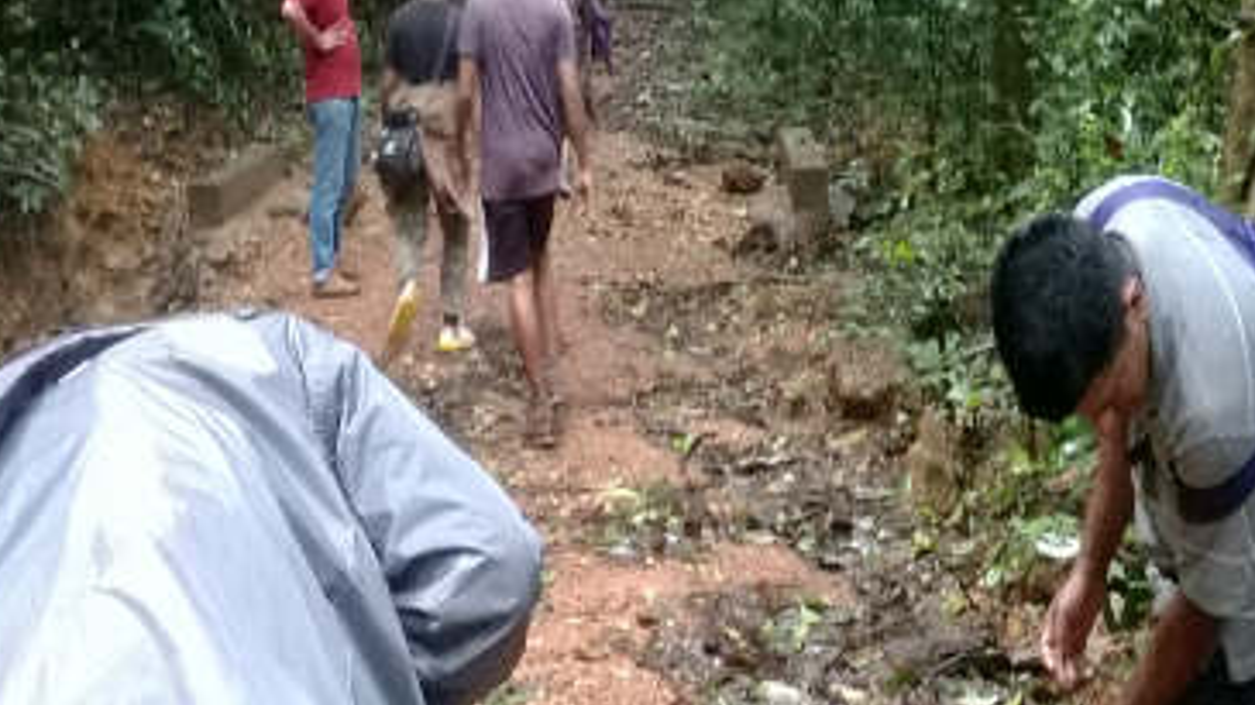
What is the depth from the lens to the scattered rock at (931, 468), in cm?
610.2
